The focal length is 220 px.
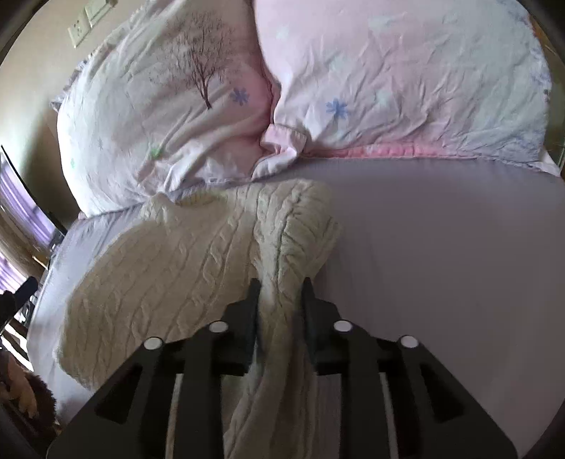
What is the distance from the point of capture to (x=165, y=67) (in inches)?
7.20

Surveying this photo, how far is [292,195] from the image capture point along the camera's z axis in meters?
0.162

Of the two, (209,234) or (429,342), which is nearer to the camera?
(429,342)

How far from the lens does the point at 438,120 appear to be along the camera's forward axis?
0.554 ft

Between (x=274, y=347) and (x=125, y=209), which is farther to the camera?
(x=125, y=209)

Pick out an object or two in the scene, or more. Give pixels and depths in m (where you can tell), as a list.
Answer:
- cream cable-knit sweater (168, 269)
- lilac bed sheet (442, 283): 0.131 m

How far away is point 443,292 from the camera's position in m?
0.127

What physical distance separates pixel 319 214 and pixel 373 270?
2.48 inches

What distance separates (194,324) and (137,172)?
0.879ft

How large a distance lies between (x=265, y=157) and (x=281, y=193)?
0.111 metres

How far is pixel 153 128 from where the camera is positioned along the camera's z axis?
0.759ft

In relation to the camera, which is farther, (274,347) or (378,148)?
(378,148)

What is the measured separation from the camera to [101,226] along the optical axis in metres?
0.334

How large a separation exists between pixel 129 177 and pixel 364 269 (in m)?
0.340

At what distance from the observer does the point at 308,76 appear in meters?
0.177

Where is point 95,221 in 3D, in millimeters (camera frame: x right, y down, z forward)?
(-422, -18, 363)

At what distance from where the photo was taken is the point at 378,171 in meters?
0.225

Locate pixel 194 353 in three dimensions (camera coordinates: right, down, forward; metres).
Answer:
(-0.032, 0.044, 0.065)
